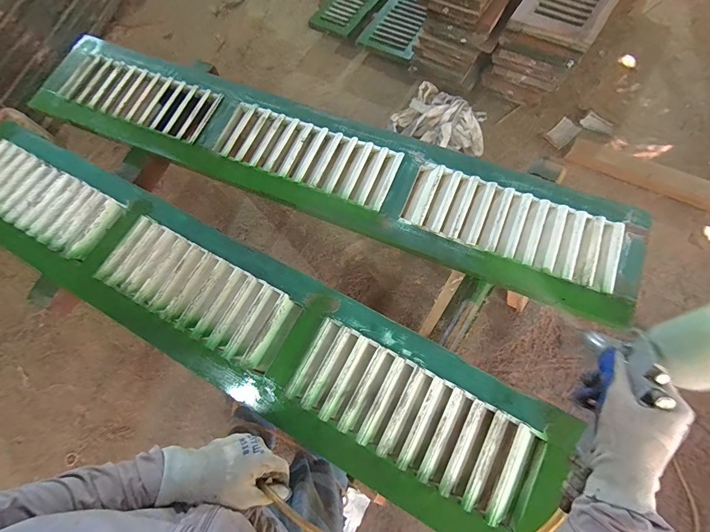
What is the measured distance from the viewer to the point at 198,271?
722 mm

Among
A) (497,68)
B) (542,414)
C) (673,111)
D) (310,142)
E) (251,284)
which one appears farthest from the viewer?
(673,111)

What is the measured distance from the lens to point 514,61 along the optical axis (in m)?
1.394

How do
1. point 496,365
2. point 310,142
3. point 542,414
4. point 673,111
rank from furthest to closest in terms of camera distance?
point 673,111, point 496,365, point 310,142, point 542,414

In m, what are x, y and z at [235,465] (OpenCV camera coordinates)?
(-0.147, 0.246, 0.390)

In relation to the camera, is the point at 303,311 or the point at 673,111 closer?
the point at 303,311

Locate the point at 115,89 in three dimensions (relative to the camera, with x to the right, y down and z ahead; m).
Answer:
(-0.685, -0.505, 0.910)

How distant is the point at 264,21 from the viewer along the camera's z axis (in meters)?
1.950

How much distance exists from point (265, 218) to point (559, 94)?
1.641 m

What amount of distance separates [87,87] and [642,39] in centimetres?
265.4

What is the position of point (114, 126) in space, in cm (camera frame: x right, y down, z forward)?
(-67.4, -39.1, 89.1)

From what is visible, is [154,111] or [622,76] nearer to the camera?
[154,111]

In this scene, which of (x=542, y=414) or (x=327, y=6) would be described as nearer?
(x=542, y=414)

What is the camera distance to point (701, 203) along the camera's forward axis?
4.659 feet

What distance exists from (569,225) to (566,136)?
3.973 ft

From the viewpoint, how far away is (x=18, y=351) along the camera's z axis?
1487 millimetres

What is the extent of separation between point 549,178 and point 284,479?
32.98 inches

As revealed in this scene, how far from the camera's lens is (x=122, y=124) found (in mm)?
881

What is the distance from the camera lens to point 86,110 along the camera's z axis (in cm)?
92.4

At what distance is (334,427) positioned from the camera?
1.983 ft

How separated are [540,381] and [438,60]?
58.86 inches

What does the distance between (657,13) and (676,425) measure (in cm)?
260.5

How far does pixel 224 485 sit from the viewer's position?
1.235 ft
